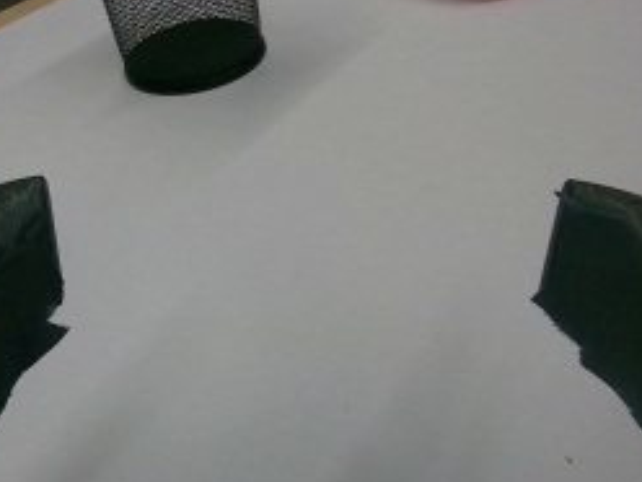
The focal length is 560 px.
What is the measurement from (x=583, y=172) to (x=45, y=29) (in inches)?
14.41

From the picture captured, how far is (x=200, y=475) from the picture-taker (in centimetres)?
14.6

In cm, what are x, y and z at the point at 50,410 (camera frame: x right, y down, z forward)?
(-8.1, 5.1, 16.1)

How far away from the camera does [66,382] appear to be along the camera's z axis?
16.8 centimetres

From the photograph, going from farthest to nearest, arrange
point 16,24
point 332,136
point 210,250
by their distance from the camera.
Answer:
point 16,24, point 332,136, point 210,250

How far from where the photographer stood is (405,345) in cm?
17.2

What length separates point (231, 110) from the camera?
0.281 meters

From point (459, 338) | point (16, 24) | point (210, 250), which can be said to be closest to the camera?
point (459, 338)

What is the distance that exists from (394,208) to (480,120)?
0.071 metres

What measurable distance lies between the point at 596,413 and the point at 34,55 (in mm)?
373

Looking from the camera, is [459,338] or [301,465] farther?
[459,338]

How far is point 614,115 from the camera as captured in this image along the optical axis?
0.830 feet

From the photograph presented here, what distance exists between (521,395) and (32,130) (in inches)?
10.31

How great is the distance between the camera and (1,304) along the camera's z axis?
75 millimetres

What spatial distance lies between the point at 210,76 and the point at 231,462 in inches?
8.24

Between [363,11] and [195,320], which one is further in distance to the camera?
[363,11]

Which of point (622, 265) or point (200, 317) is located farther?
point (200, 317)

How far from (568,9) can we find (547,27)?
29mm

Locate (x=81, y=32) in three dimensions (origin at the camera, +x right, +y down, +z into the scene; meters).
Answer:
(-0.168, -0.147, 0.376)

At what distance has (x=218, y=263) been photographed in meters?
0.202

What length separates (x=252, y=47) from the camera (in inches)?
12.16

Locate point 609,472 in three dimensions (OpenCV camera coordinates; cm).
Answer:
(6.8, 5.5, 14.2)

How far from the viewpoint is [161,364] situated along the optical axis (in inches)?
6.76
